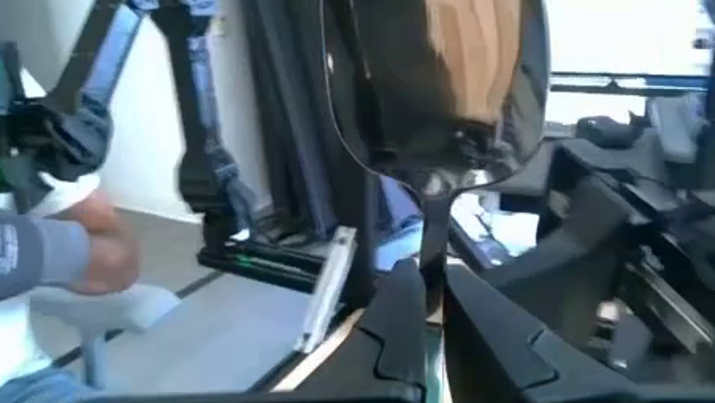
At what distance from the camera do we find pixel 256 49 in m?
2.972

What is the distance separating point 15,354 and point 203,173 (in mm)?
301

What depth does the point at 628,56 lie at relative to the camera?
2.776m

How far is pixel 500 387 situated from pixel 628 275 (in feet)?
0.462

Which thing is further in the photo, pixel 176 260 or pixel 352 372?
pixel 176 260

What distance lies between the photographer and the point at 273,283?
74.0 cm

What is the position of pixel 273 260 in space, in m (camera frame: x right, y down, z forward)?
(-0.120, 0.086, 0.759)

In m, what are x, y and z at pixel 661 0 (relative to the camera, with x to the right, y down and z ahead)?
(1.628, -1.073, 2.596)

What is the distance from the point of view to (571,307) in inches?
6.97

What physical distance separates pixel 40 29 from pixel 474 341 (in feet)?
11.712

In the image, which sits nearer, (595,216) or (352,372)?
(352,372)

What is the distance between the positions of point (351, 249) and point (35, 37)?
3.155m

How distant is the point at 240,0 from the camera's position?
2.932 m

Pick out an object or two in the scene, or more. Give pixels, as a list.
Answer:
- light-blue-handled spoon (432,38)

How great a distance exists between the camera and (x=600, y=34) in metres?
2.830

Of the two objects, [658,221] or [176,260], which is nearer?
[658,221]

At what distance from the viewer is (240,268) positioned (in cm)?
75.7

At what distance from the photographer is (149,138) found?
10.531 ft
